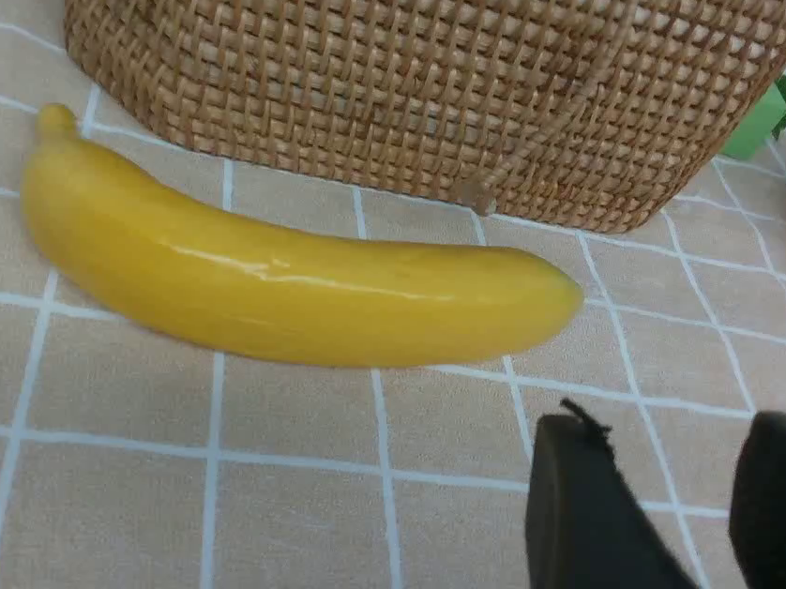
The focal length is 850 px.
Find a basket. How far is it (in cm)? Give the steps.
Location: (511, 65)
Endpoints: (87, 73), (779, 73)
Size in pixels = 779 - 87 = 692 px
Physical size: about 21.0 cm
Distance from the camera = focal length * physical size / size in pixels = 850 * 21.0 / 692 = 25.8 cm
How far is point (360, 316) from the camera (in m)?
0.197
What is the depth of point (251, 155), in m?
0.268
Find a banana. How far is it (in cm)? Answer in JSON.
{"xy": [270, 292], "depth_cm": 19.1}
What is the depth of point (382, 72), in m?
0.246
